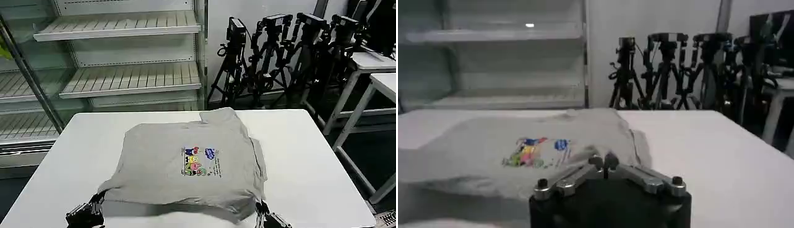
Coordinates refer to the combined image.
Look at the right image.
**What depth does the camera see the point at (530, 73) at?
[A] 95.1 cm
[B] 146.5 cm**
[B]

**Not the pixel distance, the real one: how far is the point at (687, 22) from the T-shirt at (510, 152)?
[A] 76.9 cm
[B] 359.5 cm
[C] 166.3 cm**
[C]

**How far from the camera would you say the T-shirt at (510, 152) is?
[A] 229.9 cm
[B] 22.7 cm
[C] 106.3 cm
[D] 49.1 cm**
[D]

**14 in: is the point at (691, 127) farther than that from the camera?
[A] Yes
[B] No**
[A]

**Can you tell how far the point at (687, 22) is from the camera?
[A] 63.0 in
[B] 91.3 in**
[A]

